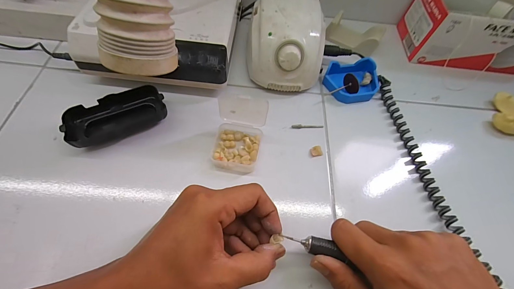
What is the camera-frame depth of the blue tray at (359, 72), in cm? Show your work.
Edge pixels: (322, 82), (379, 82)
True size across the view ~ 8.4 cm
Apparent size = 379 - 322 = 57 px
Focal length ~ 240 px
Depth = focal length * true size / apparent size = 240 * 8.4 / 57 = 35.4 cm
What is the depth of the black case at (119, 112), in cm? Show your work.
Edge pixels: (59, 130), (164, 97)
True size across the view ~ 13.7 cm
Apparent size = sqrt((164 - 59)**2 + (130 - 97)**2) = 110 px
Depth = focal length * true size / apparent size = 240 * 13.7 / 110 = 29.9 cm
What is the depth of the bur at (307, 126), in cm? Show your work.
Edge pixels: (291, 126), (323, 126)
True size across the view ~ 4.4 cm
Apparent size = 323 - 291 = 32 px
Depth = focal length * true size / apparent size = 240 * 4.4 / 32 = 33.0 cm
